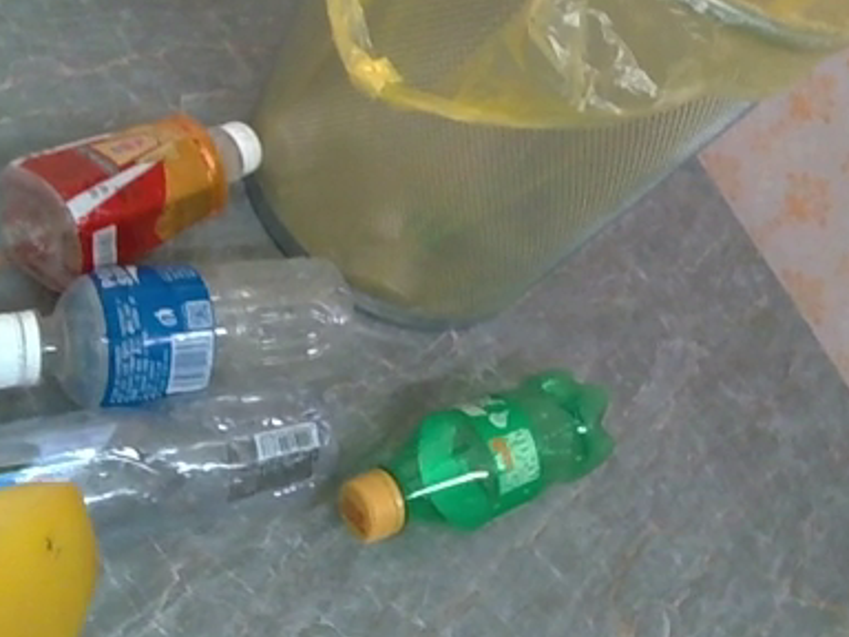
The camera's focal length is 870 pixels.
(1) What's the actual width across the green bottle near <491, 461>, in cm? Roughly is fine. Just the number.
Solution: 5
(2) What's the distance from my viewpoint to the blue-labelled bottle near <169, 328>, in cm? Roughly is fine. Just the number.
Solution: 37
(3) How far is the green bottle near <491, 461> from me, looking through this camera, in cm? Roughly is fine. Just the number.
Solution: 42
